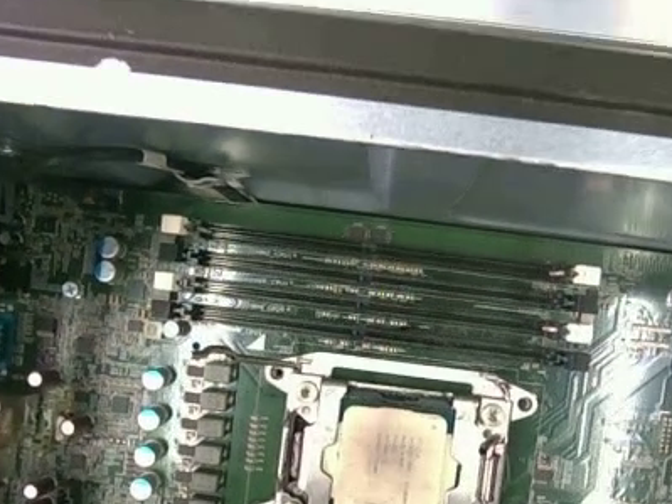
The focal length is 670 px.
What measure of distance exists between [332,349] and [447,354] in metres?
0.04

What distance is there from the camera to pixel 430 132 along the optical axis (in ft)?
0.35

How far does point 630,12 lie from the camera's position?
0.28 metres

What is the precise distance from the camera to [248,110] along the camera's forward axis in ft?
0.35

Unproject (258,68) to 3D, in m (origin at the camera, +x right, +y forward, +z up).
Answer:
(-0.012, 0.107, 0.028)

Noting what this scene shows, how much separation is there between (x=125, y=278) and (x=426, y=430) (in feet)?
0.42

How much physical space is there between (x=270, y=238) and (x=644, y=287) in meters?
0.14

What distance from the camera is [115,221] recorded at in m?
0.26

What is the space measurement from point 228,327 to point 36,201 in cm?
9.0

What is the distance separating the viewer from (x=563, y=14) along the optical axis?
0.28 m

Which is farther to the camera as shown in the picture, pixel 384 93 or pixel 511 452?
pixel 511 452

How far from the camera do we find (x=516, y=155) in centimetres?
10.4

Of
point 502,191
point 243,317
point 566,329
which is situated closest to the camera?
point 502,191

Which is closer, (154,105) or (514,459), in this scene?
(154,105)

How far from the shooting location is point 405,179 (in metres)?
0.20

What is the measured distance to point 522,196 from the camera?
0.19 m

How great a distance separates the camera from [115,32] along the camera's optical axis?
0.11 metres

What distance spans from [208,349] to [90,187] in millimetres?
77

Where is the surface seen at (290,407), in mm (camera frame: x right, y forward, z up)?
(-17, 248, -58)

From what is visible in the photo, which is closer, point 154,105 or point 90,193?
point 154,105

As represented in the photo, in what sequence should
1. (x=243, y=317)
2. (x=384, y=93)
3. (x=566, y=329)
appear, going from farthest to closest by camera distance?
(x=243, y=317) → (x=566, y=329) → (x=384, y=93)

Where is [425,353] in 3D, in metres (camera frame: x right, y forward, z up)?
(0.034, 0.249, -0.038)

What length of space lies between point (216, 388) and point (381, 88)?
0.566ft
